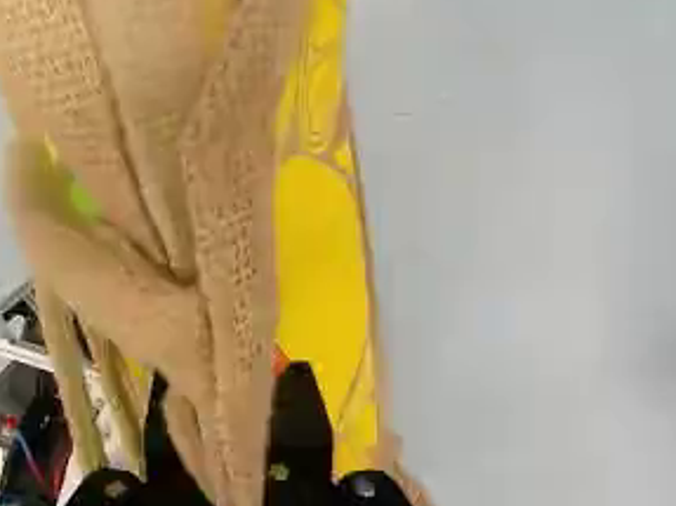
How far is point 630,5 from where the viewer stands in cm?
114.1

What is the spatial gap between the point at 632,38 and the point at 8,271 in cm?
131.5

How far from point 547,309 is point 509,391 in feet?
0.659

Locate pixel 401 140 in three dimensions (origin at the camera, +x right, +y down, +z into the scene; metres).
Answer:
(0.119, -0.221, 1.143)

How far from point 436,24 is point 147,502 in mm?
1112

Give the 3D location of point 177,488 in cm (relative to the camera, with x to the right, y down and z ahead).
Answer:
(-3.4, 5.0, 11.6)

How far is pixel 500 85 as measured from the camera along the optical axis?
1.144 metres

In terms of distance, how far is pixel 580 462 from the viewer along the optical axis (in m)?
1.390

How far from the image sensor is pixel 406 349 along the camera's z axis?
4.139ft

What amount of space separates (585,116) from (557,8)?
0.211m

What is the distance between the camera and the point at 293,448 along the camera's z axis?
0.139m

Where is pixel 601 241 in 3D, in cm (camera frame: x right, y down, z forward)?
(52.4, -2.3, 125.4)

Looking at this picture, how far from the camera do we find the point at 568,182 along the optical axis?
121.2 cm

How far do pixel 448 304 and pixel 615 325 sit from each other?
0.357 m

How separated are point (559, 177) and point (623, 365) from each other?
1.471 feet

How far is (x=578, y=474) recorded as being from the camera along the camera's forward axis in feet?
4.588

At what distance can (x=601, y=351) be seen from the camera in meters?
1.321

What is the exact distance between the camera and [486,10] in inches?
43.48
